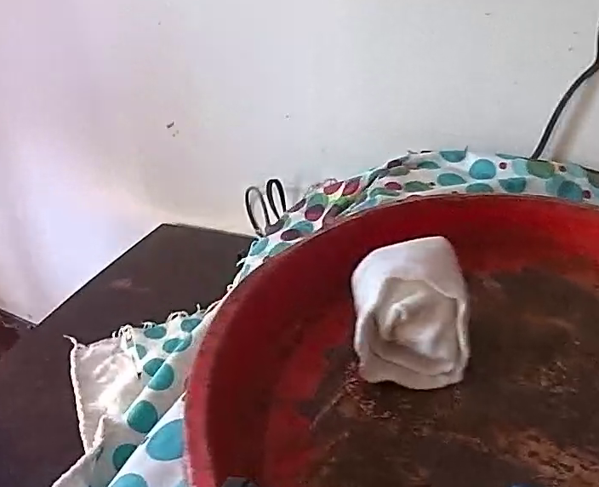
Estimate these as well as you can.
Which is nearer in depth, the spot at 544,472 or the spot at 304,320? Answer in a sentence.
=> Checking the spot at 544,472 against the spot at 304,320, the one with less depth is the spot at 544,472.
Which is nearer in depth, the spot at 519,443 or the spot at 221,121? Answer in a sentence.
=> Checking the spot at 519,443 against the spot at 221,121, the one with less depth is the spot at 519,443.
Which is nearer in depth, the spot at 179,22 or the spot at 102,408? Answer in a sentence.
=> Checking the spot at 179,22 against the spot at 102,408, the one with less depth is the spot at 102,408.
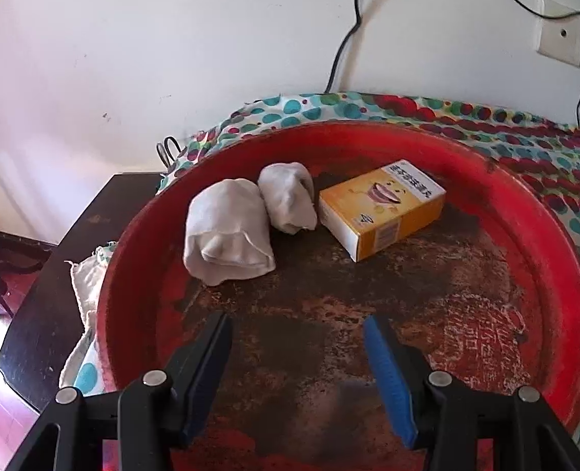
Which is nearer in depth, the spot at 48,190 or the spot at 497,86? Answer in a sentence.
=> Checking the spot at 48,190 against the spot at 497,86, the one with less depth is the spot at 497,86.
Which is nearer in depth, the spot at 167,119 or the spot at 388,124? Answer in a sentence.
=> Checking the spot at 167,119 against the spot at 388,124, the one with less depth is the spot at 388,124.
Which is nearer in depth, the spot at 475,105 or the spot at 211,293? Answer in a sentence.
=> Checking the spot at 475,105 against the spot at 211,293, the one with less depth is the spot at 211,293.
